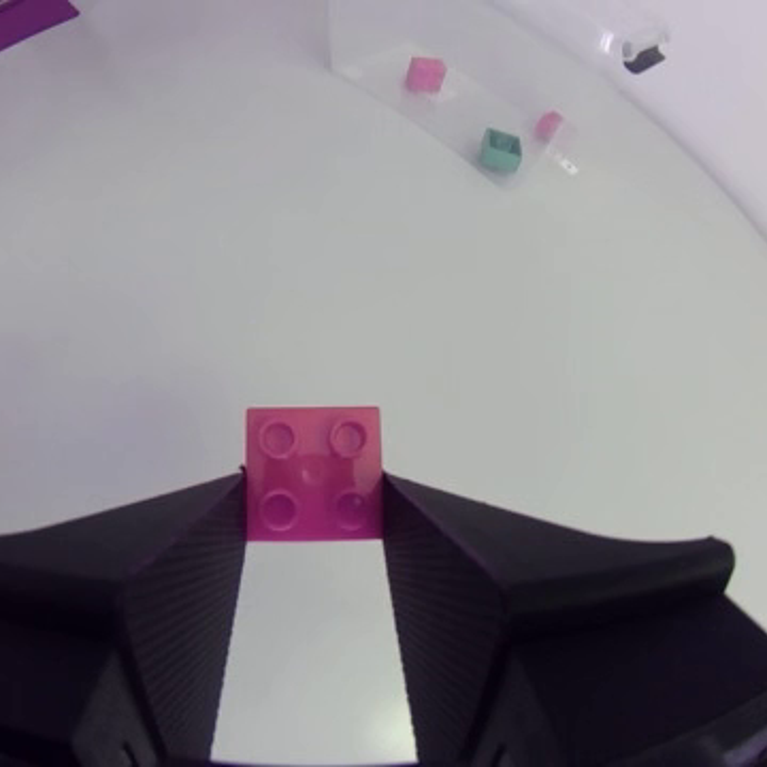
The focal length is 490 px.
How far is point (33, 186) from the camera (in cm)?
33.7
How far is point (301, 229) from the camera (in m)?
0.33
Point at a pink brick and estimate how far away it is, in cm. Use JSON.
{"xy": [314, 467], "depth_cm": 10.7}
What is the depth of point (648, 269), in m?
0.35
